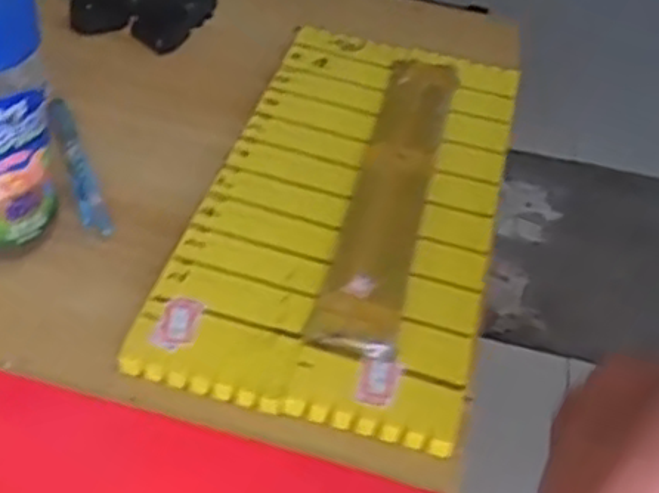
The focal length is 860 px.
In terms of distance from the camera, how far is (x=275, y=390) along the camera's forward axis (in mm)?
396

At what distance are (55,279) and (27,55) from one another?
0.369 ft

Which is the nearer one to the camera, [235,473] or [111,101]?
[235,473]

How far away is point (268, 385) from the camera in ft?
1.302

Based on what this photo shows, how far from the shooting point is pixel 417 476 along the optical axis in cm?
38.0

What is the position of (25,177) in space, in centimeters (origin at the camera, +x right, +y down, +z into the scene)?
(-14.9, -3.4, 41.9)

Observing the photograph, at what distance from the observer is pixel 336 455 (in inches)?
14.99

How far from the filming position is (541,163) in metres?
1.656

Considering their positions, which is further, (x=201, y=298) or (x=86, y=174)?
(x=86, y=174)

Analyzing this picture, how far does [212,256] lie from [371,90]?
202mm

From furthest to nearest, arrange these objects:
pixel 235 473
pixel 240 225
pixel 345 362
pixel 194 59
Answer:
1. pixel 194 59
2. pixel 240 225
3. pixel 345 362
4. pixel 235 473

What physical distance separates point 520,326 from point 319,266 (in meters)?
0.993

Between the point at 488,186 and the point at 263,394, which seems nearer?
the point at 263,394

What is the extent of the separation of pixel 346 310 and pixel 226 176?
131 millimetres

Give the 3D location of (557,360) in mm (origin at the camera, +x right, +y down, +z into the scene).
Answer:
(358, 181, 1361)

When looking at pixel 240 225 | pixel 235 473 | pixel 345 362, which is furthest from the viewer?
pixel 240 225

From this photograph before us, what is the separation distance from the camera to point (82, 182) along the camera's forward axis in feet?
1.619

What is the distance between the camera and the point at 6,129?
0.398 metres

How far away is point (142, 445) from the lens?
0.371 metres

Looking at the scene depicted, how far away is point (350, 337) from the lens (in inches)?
16.34

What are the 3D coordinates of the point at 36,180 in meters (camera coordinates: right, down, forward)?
(-0.146, -0.033, 0.425)

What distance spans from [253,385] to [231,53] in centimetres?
32.0

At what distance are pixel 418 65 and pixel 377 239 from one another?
19.3cm
